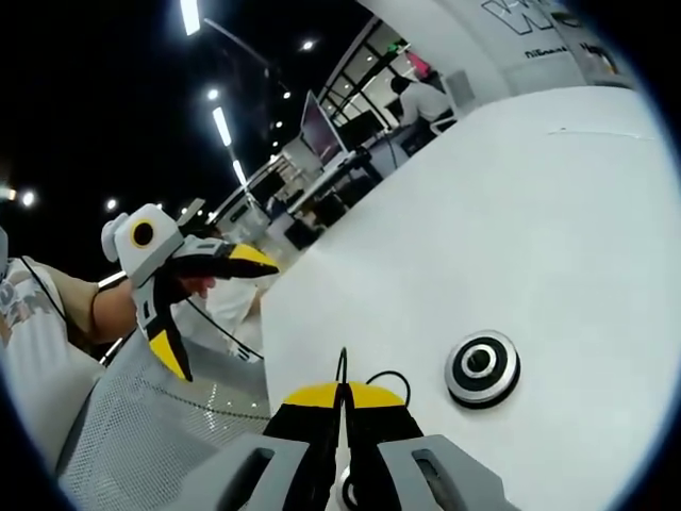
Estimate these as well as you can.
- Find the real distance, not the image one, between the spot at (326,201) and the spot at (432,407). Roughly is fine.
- 123in.
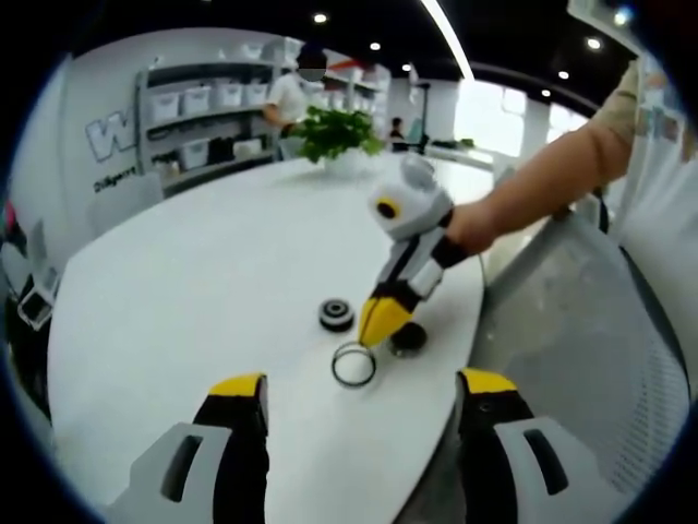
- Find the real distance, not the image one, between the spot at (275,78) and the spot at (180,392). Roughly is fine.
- 106in.
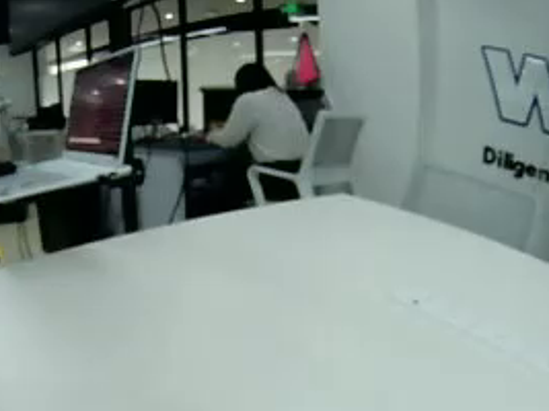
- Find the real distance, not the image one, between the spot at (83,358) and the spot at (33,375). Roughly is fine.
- 2in.
